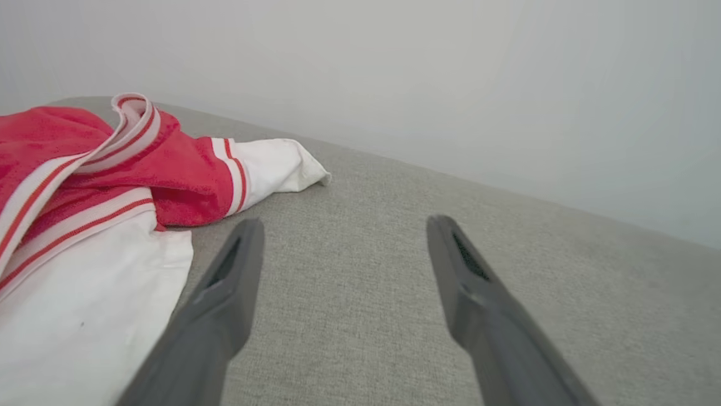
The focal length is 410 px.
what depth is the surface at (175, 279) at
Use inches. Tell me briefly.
Looking through the camera, the surface at (175, 279) is about 9.9 inches away.

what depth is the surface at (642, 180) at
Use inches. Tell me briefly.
Looking through the camera, the surface at (642, 180) is about 25.3 inches away.

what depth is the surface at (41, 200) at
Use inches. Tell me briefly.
Looking through the camera, the surface at (41, 200) is about 8.1 inches away.

